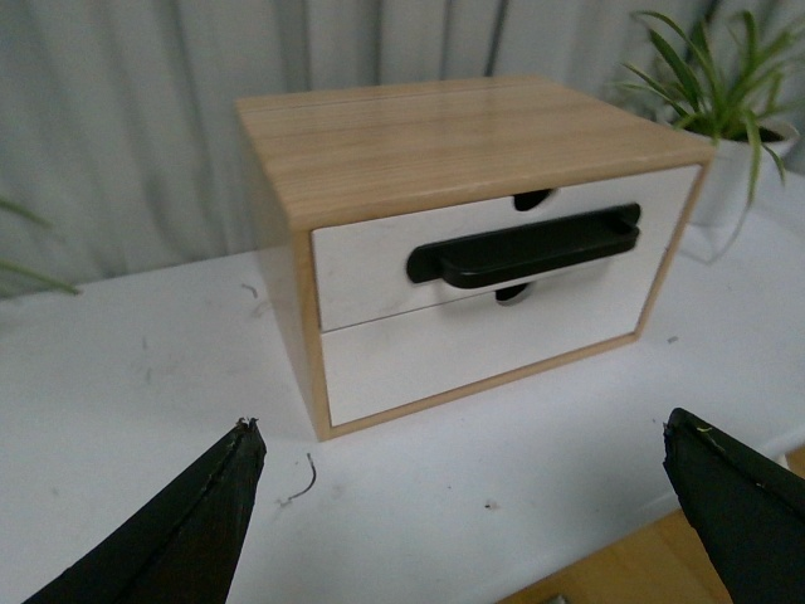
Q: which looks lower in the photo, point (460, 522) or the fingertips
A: point (460, 522)
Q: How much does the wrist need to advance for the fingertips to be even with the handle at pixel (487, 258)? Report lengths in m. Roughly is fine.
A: approximately 0.23 meters
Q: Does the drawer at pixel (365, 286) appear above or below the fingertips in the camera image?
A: above
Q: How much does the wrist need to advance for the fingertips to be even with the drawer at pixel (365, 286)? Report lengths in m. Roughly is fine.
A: approximately 0.21 meters
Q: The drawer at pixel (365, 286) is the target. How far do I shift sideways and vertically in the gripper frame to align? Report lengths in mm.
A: 33 millimeters left and 81 millimeters down
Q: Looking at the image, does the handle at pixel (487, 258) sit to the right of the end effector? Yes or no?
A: yes
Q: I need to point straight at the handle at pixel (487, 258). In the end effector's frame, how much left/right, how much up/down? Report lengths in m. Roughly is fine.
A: 0.05 meters right and 0.07 meters down
